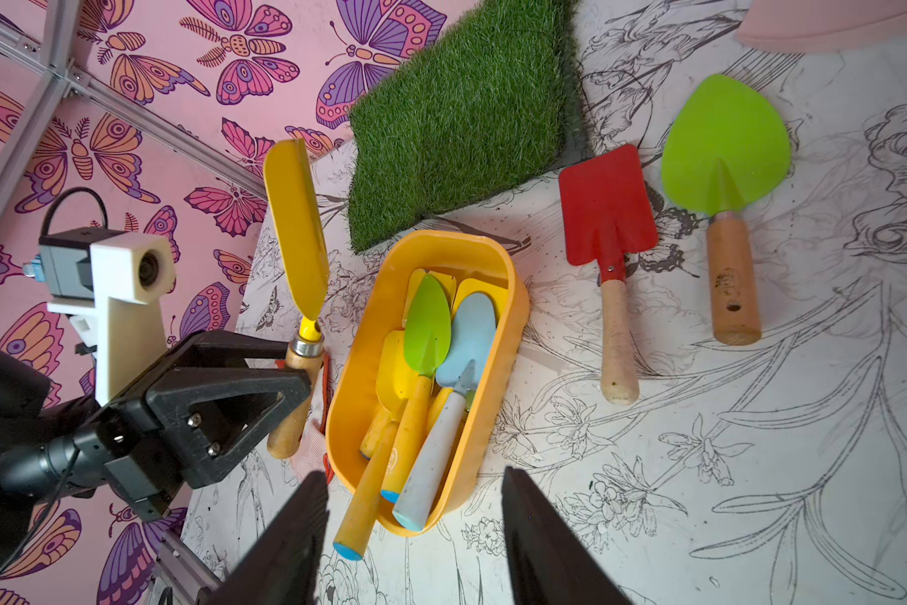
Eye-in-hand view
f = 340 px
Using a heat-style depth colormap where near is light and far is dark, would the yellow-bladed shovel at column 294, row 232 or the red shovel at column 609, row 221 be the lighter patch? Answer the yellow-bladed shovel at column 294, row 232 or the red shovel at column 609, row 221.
The yellow-bladed shovel
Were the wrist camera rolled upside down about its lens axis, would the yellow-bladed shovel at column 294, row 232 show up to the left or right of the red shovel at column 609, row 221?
Right
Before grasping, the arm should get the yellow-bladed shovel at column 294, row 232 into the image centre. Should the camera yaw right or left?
Left
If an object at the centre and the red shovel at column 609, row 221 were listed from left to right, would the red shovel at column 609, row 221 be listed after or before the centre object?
After
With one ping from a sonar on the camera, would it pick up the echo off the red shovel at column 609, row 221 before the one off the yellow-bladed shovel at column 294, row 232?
No
